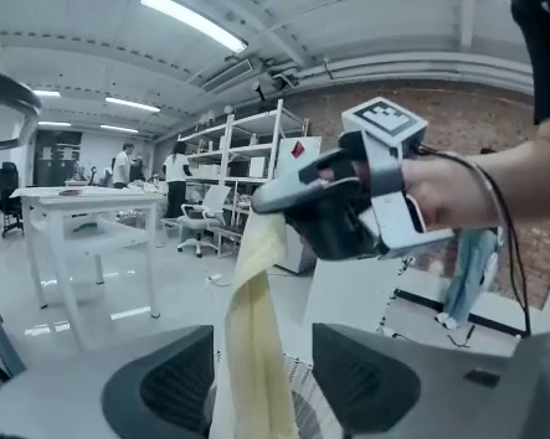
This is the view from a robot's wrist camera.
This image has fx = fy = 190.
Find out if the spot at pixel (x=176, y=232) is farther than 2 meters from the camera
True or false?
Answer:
True
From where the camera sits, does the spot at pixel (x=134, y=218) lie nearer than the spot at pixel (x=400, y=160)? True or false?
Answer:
False
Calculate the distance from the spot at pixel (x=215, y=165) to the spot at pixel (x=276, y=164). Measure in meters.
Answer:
~1.38 meters
